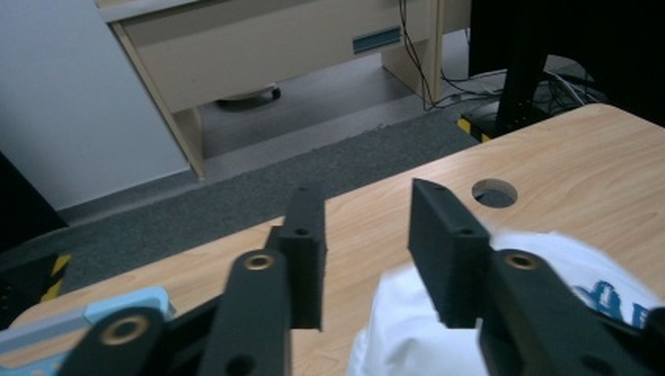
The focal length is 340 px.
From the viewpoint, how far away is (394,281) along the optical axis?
327 millimetres

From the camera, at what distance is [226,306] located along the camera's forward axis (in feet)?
0.182

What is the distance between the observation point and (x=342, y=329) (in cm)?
30.1

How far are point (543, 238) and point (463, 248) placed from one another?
312 mm

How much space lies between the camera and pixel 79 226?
1310 millimetres

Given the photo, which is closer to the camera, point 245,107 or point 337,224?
point 337,224

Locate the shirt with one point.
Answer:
(549, 259)

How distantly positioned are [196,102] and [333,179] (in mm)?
571

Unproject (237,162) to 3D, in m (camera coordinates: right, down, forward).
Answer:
(-0.405, -0.112, 1.451)

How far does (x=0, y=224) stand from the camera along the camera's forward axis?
1011 mm

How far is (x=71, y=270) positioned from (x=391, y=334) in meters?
1.288

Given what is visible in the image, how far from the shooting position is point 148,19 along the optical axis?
103.9 centimetres

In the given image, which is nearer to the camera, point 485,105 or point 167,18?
point 167,18

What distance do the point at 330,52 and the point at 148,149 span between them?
768mm

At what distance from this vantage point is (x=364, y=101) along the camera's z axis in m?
1.671

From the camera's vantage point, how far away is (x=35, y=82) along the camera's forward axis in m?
1.013

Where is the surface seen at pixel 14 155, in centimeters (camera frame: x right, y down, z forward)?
(-103.8, -10.6, 110.4)

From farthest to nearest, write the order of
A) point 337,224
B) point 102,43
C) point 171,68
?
point 171,68 > point 102,43 > point 337,224
